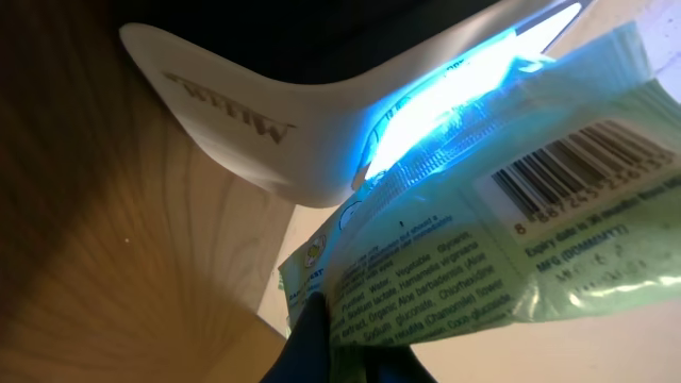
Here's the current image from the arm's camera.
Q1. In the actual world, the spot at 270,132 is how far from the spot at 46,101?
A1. About 54mm

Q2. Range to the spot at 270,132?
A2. About 94mm

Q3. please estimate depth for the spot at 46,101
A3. About 84mm

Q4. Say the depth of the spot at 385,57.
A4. About 72mm

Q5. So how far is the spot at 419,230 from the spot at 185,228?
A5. About 164mm

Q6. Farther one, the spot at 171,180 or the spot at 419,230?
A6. The spot at 171,180

